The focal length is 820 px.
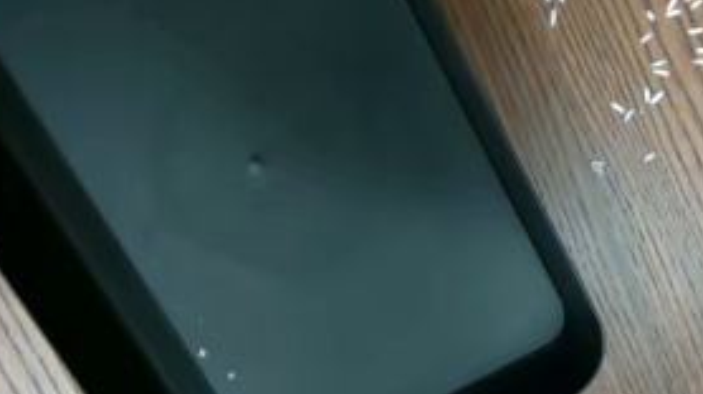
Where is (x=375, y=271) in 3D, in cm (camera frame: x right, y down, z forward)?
(1.1, 3.1, 34.4)

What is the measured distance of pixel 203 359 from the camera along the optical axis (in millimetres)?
358

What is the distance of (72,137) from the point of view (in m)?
0.35

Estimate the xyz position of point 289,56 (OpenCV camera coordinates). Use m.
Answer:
(-0.022, -0.054, 0.337)

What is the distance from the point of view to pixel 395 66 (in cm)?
33.3

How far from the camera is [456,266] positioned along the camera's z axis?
0.34 m

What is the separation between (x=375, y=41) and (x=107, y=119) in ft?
0.36

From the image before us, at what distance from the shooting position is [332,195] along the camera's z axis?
342mm

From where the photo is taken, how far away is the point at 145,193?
35.2 centimetres

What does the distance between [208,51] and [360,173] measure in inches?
2.93

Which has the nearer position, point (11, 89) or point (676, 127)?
point (676, 127)

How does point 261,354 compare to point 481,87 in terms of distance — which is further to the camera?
point 261,354

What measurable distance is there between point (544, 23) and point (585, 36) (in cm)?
1.7

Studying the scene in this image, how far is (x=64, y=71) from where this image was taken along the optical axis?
0.35 m

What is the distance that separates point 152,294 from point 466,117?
14.9 cm

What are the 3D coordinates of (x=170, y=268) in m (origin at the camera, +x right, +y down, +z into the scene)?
(-0.073, 0.031, 0.354)

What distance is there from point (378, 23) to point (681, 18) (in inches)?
4.72

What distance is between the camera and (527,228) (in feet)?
1.10

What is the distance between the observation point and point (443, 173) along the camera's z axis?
13.20 inches

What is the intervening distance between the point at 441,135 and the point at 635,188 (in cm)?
8.3
